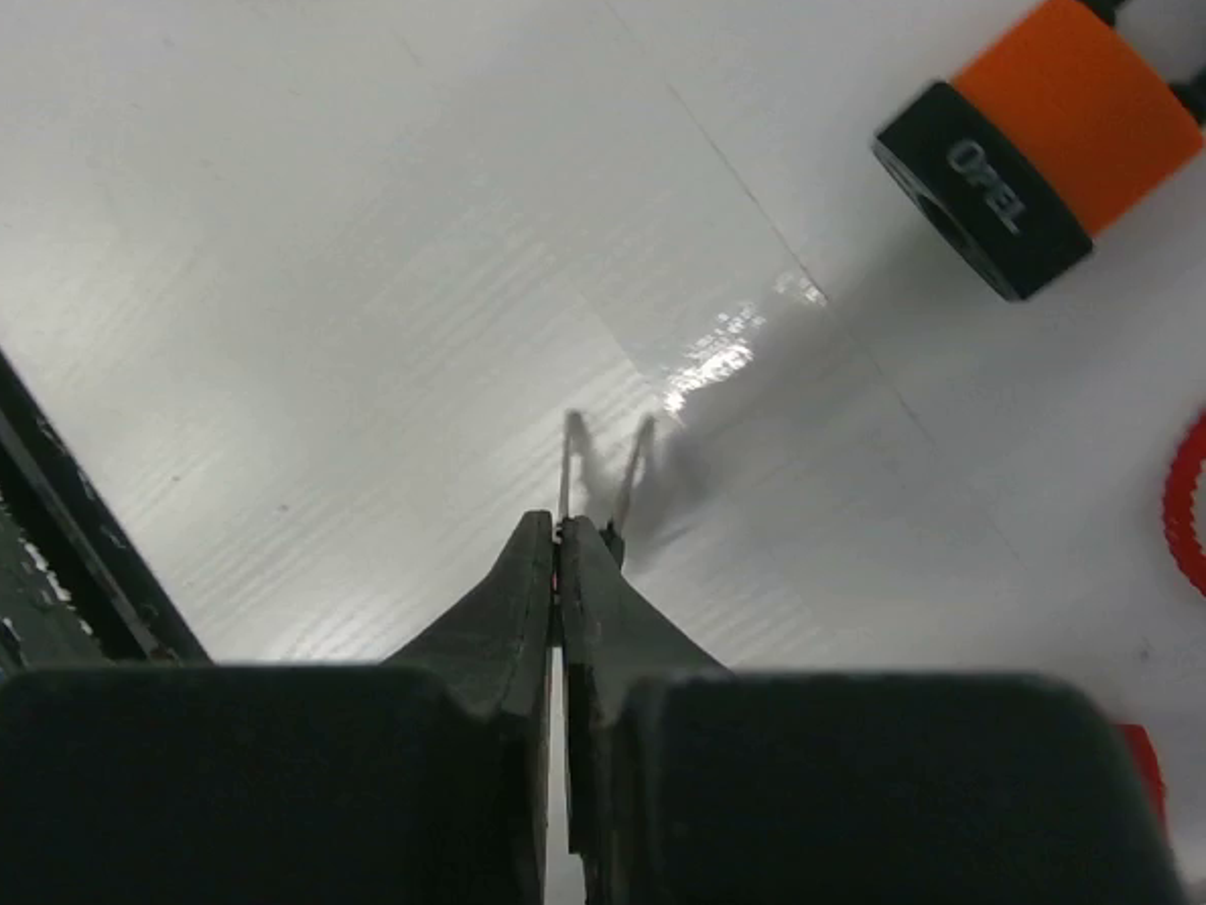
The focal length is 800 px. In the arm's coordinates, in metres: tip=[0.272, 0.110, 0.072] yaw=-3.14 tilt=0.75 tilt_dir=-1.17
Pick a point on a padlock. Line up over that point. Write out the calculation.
Padlock: at (1028, 151)
Where the gripper would land: (647, 459)
Error right in the image ~ 0.079 m
Error up in the image ~ 0.070 m
Image right, in the arm's axes = (cos(yaw), sin(yaw)) = (cos(-3.14), sin(-3.14)) = (-1.000, -0.002)
Image up, in the arm's axes = (-sin(yaw), cos(yaw)) = (0.002, -1.000)
Move = error right * image right + error up * image up = 0.079 * (-1.000, -0.002) + 0.070 * (0.002, -1.000) = (-0.079, -0.070) m
Target = tip + move = (0.272, 0.110) + (-0.079, -0.070) = (0.193, 0.040) m
Length of the move = sqrt((-0.079)**2 + (-0.070)**2) = 0.106 m
Lined up before moving (within 0.02 m)? 0.106 >= 0.02, so no
